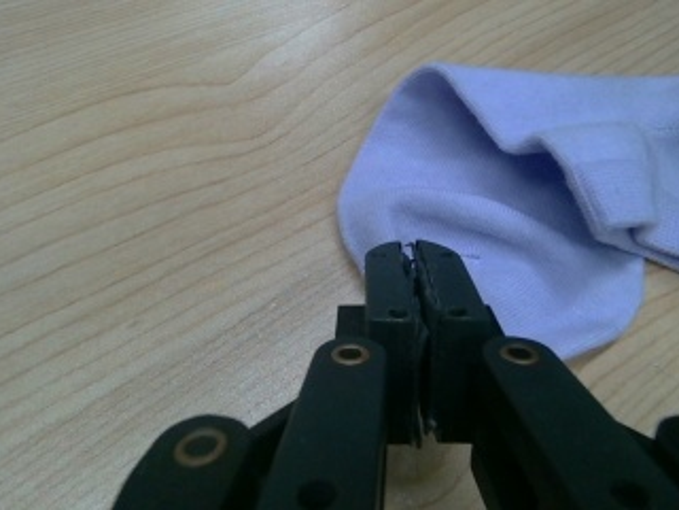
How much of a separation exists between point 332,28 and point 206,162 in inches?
2.76

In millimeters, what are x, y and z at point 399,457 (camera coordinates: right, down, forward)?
(13, 43, 97)

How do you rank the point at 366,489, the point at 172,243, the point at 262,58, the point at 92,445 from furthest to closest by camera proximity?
the point at 262,58 > the point at 172,243 > the point at 92,445 > the point at 366,489

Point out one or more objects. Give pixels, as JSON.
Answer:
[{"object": "sock", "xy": [506, 202]}]

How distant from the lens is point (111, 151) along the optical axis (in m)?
0.13

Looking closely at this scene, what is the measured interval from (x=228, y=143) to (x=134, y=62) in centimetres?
4.7

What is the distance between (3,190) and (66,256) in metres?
0.03

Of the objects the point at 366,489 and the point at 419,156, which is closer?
the point at 366,489

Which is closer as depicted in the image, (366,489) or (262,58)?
(366,489)

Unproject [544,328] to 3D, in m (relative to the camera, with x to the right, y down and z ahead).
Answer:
(0.043, 0.015, 0.094)

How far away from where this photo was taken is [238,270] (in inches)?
4.60

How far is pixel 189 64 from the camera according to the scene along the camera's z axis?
0.495 ft

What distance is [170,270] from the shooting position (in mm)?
116

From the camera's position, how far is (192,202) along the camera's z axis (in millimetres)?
126

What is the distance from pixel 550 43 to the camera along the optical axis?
0.532ft

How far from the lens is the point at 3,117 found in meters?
0.14

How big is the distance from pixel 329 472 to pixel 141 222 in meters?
0.10

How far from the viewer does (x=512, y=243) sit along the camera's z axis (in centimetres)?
10.7
